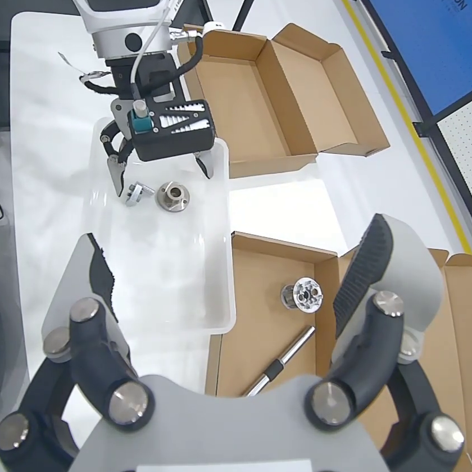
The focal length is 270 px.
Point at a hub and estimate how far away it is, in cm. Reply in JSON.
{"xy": [305, 297], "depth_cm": 44.8}
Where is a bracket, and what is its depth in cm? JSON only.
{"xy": [135, 193], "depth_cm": 44.0}
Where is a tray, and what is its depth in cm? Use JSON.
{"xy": [182, 292], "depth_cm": 43.2}
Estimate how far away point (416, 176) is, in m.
1.736
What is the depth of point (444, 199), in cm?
177.9
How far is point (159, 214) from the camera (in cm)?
45.9
